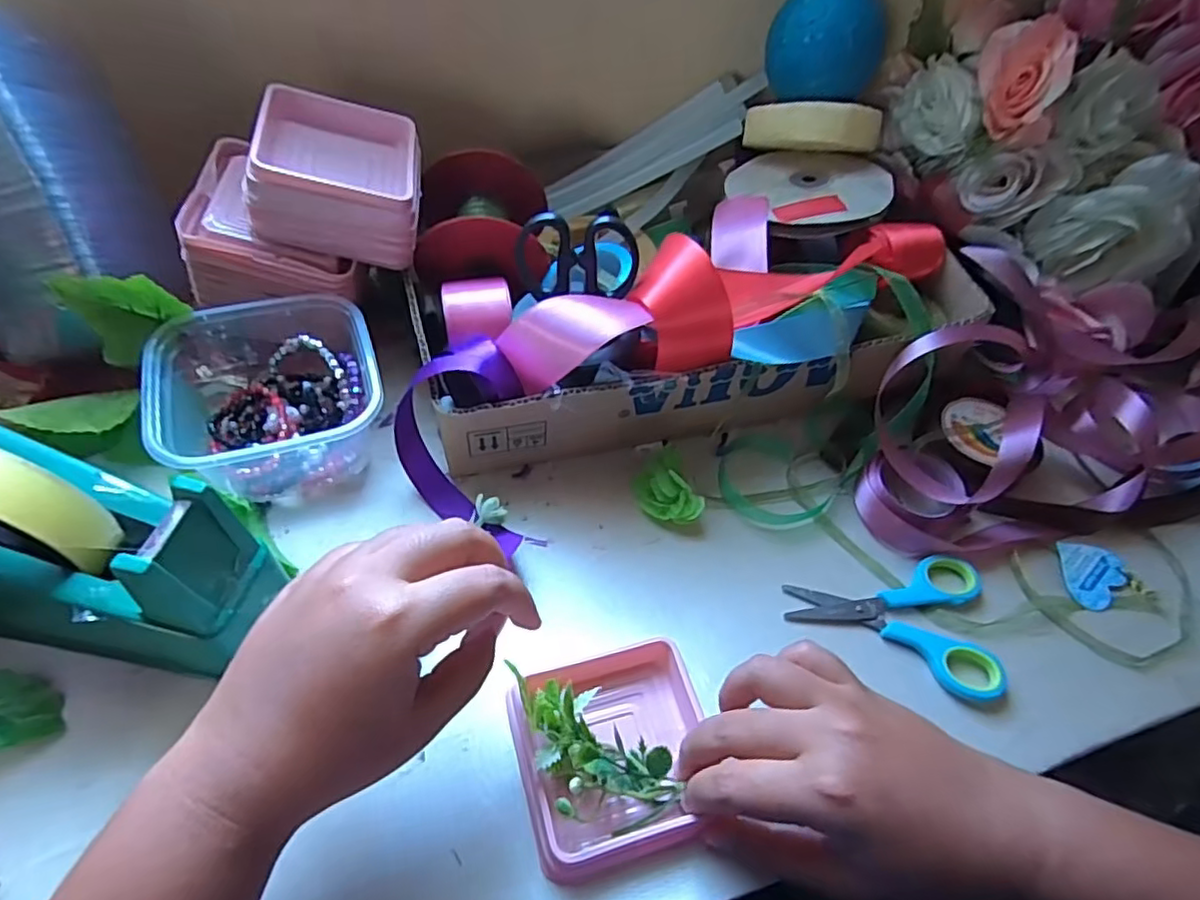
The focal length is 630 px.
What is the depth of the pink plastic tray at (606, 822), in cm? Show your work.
Endpoints: (584, 661), (642, 857)
True span ≈ 9.8 cm
Apparent span = sqrt((642 - 584)^2 + (857 - 661)^2) = 204 px
Depth = focal length * true span / apparent span = 630 * 9.8 / 204 = 30.3 cm
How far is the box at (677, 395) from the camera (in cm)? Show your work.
Endpoints: (443, 459), (990, 300)
True span ≈ 37.1 cm
Apparent span = sqrt((990 - 443)^2 + (459 - 300)^2) = 570 px
Depth = focal length * true span / apparent span = 630 * 37.1 / 570 = 41.0 cm
